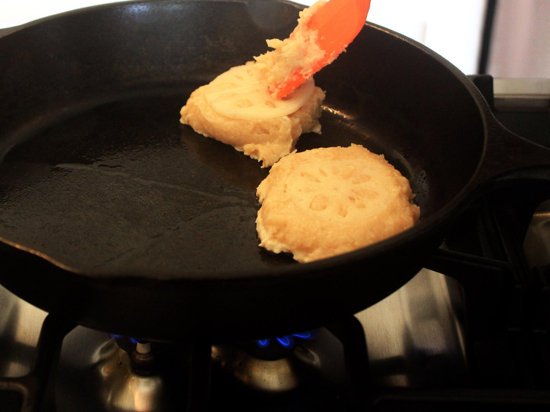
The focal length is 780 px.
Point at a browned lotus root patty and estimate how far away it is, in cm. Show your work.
Pixel: (332, 202)
Opposite edges: (257, 214), (411, 192)
Size in the image = √((411 − 257)² + (214 − 192)²) = 156 px
Actual size ≈ 9.0 cm
Distance from the camera = focal length × actual size / size in the image = 780 × 9.0 / 156 = 45.0 cm
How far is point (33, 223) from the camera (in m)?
0.471
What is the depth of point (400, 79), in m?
0.543
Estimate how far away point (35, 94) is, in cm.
58.0
